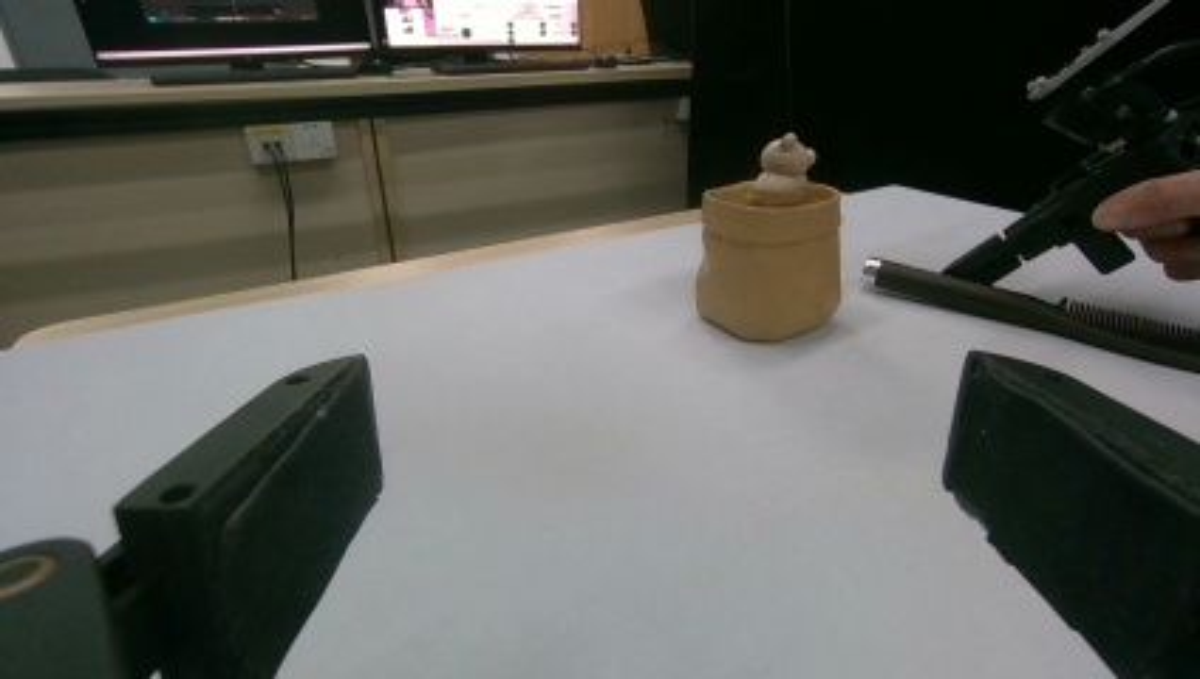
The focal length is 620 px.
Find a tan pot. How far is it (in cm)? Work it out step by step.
Position in the image: (768, 278)
Edges: (703, 261), (839, 261)
Size in the image = 839 - 703 = 136 px
Physical size ≈ 7.5 cm
Distance = focal length · physical size / size in the image = 620 · 7.5 / 136 = 34.2 cm
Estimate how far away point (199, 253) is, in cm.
129.8
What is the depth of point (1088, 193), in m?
0.330
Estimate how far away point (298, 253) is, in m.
1.394
